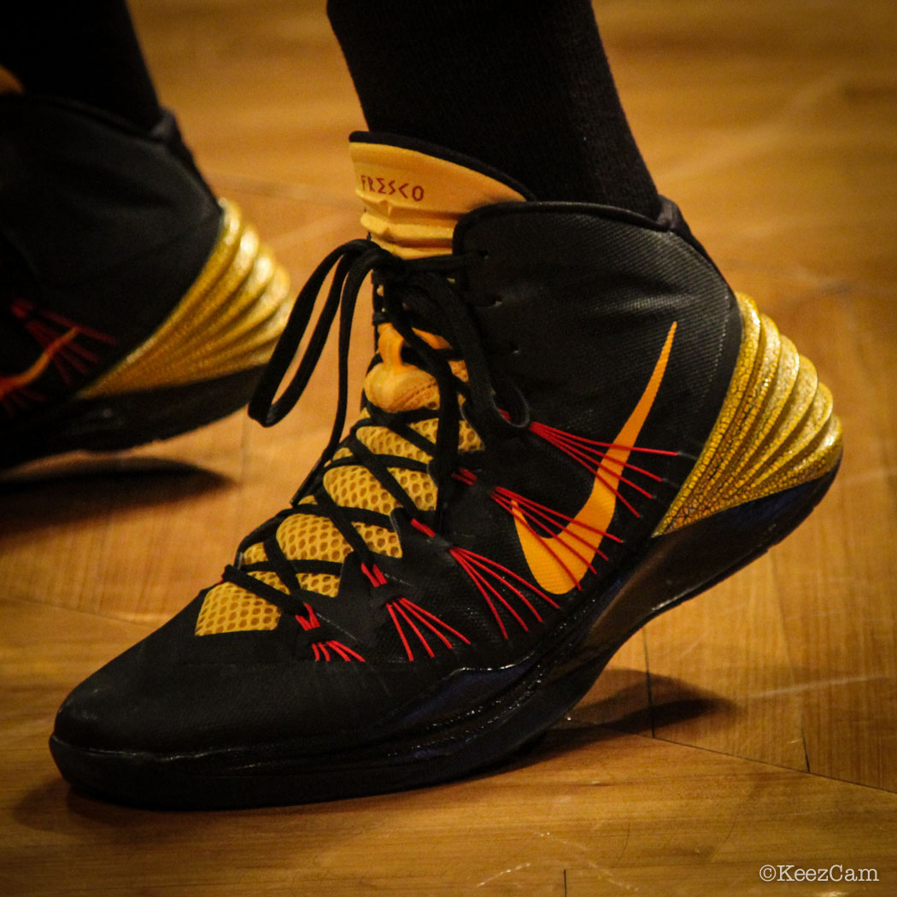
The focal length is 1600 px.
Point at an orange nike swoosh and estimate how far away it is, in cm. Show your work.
Position in the image: (596, 507)
Edge pixels: (542, 589), (675, 322)
Size in pixels = √((675 - 542)² + (589 - 322)²) = 298 px
Real size ≈ 11.1 cm
Distance = focal length · real size / size in pixels = 1600 · 11.1 / 298 = 59.6 cm
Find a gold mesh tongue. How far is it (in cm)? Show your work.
Position in the image: (393, 383)
Edge pixels: (271, 627), (447, 164)
Size in pixels = √((447 - 271)² + (627 - 164)²) = 495 px
Real size ≈ 18.6 cm
Distance = focal length · real size / size in pixels = 1600 · 18.6 / 495 = 60.1 cm
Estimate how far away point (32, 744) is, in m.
0.627
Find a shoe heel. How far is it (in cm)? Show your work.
Position in the image: (760, 429)
Edge pixels: (662, 535), (796, 350)
Size in pixels = √((796 - 662)² + (535 - 350)²) = 228 px
Real size ≈ 8.7 cm
Distance = focal length · real size / size in pixels = 1600 · 8.7 / 228 = 61.1 cm
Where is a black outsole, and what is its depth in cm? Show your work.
Position in the image: (476, 729)
Edge pixels: (93, 794), (830, 482)
Size in pixels = √((830 - 93)² + (794 - 482)²) = 800 px
Real size ≈ 29.8 cm
Distance = focal length · real size / size in pixels = 1600 · 29.8 / 800 = 59.6 cm
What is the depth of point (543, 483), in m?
0.596
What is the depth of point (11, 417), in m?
0.794
